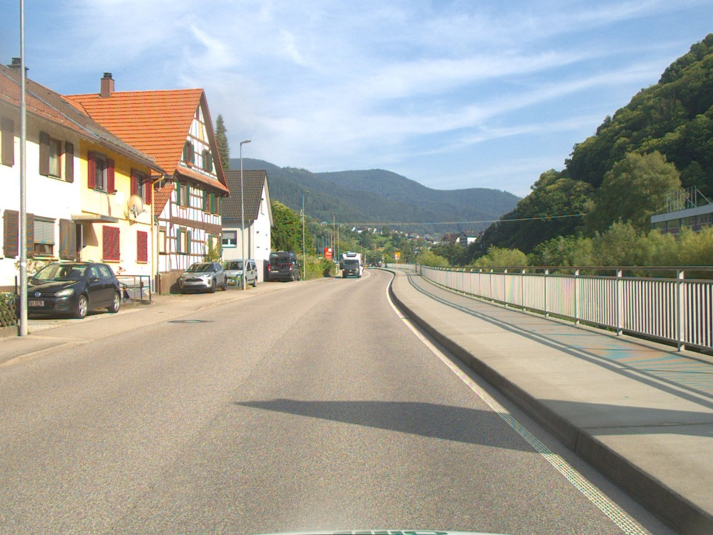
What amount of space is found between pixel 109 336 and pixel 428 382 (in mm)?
8427

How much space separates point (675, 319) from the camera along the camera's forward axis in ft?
36.0

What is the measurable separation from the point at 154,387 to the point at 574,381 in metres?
5.16

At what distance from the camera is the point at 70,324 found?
57.8ft

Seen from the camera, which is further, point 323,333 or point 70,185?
point 70,185

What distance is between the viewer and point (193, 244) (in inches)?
1630

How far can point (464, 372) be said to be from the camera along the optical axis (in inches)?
420

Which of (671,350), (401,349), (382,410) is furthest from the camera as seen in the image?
(401,349)

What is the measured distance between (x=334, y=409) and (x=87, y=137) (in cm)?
1974

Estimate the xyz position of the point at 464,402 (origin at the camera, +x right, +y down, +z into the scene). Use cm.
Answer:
(122, 147, 820)

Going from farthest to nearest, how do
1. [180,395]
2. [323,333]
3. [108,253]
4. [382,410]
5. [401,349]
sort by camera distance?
1. [108,253]
2. [323,333]
3. [401,349]
4. [180,395]
5. [382,410]

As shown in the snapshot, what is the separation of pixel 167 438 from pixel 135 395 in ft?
7.74

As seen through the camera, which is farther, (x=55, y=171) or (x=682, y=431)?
(x=55, y=171)

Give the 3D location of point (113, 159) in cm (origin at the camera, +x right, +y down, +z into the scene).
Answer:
(-976, -411, 2880)

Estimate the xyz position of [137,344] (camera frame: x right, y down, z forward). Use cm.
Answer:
(-434, 145, 1423)

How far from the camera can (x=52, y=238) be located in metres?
24.0

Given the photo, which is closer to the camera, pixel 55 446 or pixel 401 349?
pixel 55 446

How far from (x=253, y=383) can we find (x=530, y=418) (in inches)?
151

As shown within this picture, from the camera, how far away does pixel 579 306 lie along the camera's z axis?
15.5 m

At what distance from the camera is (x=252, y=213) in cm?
5796

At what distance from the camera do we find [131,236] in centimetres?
3057

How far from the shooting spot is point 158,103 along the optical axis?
138 feet

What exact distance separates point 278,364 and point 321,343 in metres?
3.34
